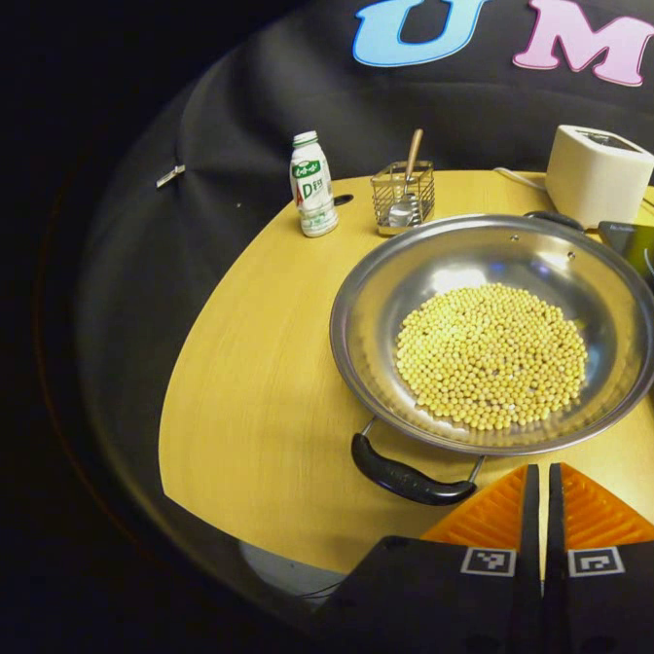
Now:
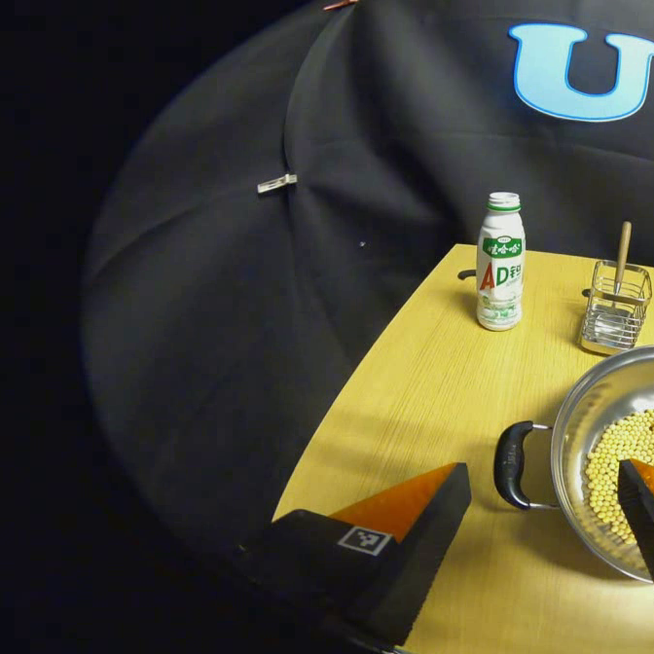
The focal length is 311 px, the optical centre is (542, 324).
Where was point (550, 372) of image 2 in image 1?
[345, 259]
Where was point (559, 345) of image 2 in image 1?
[362, 236]
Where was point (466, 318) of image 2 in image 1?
[296, 234]
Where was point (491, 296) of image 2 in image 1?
[304, 208]
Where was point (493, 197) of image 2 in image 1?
[299, 137]
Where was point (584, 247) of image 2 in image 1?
hidden
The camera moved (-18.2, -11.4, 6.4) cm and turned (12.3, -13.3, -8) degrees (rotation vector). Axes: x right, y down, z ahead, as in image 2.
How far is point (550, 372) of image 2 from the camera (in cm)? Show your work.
Same point in image 1: (345, 259)
Lens distortion: too large to triangulate
Depth: about 37.4 cm
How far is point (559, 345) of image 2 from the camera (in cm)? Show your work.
Same point in image 1: (362, 236)
Lens distortion: too large to triangulate
Depth: about 42.0 cm
